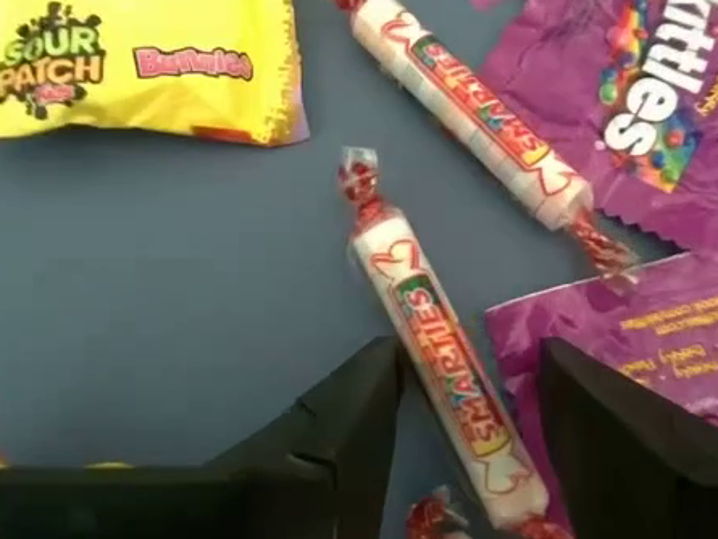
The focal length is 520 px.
1. Find the real distance, not the image one, between the Sour Patch packet seen at (115, 55) and the spot at pixel (570, 389). Answer in centimetres. No need to be exact. Format: JSON
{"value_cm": 11}
2. Estimate the distance from the camera to the Sour Patch packet seen at (115, 55). Answer in centimetres. No need to be exact. Format: JSON
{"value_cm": 11}
3. Depth estimate for the spot at pixel (488, 302), please. Answer in centimetres. No need to be exact. Format: JSON
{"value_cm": 11}
4. From the camera, how far is the spot at pixel (546, 105)? Answer in centimetres. No need to be exact. Format: JSON
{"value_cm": 11}
5. How far away does the spot at pixel (326, 110) sit from the point where this was shot? Answer in centimetres. No need to be exact. Format: JSON
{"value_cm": 12}
6. Can you tell if the spot at pixel (325, 115) is closer to the camera than the spot at pixel (570, 389)? Format: JSON
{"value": false}
7. Does the spot at pixel (663, 336) sit beyond the 4 cm mark from the camera? Format: JSON
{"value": true}
